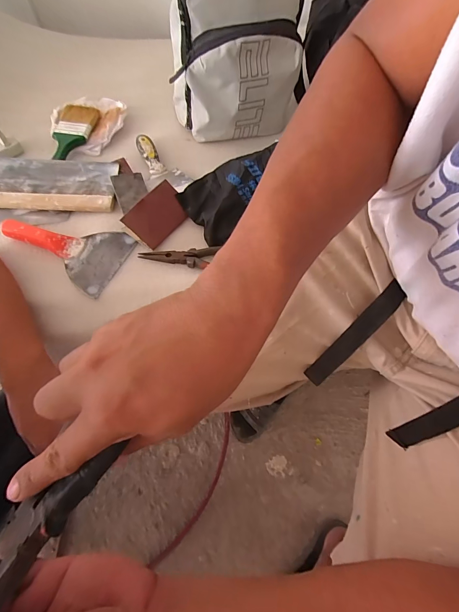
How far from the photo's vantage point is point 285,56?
557 mm

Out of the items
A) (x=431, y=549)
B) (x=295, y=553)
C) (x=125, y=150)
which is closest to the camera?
(x=431, y=549)

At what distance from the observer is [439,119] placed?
7.17 inches

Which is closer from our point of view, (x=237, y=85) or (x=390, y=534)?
(x=390, y=534)

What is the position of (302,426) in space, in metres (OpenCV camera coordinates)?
(0.201, 0.330, 0.880)

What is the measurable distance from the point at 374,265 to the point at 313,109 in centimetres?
19.7

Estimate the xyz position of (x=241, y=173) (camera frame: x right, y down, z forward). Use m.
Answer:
(0.021, -0.242, 0.569)

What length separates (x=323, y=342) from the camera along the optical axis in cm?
38.7

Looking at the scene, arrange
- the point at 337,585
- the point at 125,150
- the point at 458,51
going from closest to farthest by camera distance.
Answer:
the point at 458,51
the point at 337,585
the point at 125,150

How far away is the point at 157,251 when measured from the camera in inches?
21.63

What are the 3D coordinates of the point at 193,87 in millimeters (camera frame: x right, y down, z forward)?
(-67, -408, 577)

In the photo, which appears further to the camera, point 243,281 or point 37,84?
point 37,84

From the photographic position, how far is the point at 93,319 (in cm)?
50.1

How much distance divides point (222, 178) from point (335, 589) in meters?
0.571

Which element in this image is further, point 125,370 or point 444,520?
point 444,520

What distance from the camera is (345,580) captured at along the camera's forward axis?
0.228 meters

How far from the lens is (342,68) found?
20.6cm

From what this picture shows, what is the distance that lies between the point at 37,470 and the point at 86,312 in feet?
1.177

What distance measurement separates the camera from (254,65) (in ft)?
1.782

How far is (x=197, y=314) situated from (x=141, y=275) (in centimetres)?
37.9

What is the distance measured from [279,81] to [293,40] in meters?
0.064

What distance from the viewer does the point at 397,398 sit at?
373 millimetres

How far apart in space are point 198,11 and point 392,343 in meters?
0.572
